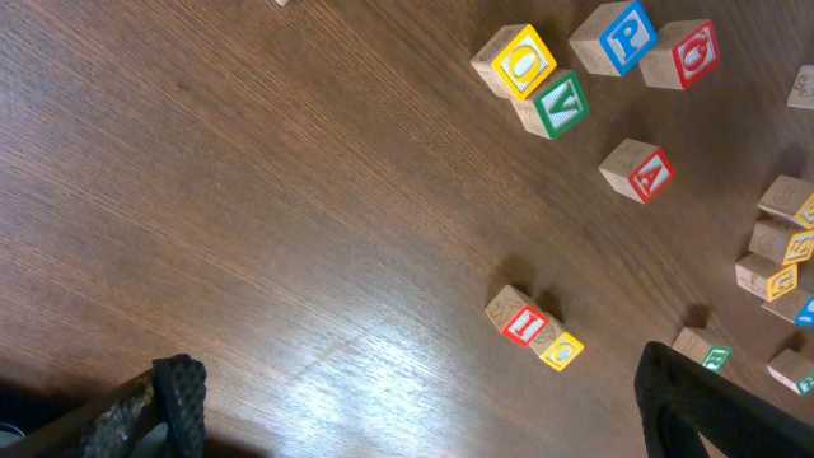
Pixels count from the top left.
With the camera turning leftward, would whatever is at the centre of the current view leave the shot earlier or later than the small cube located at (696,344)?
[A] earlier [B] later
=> [B]
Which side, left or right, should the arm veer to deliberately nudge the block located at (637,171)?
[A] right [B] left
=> [A]
